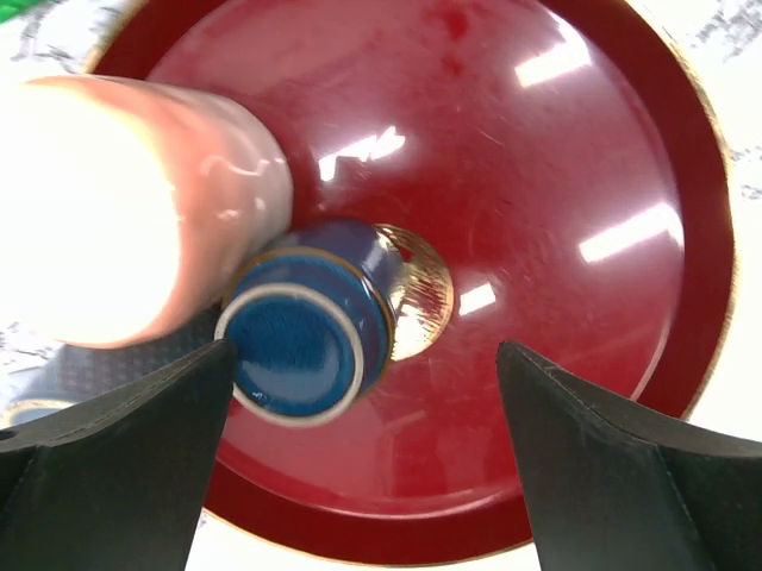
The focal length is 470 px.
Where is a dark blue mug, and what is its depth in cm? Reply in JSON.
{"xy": [307, 318], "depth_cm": 14.0}
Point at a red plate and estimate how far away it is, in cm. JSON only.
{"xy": [549, 154], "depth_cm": 20.0}
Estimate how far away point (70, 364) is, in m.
0.163
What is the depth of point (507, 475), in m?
0.256
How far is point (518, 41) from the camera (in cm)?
18.6
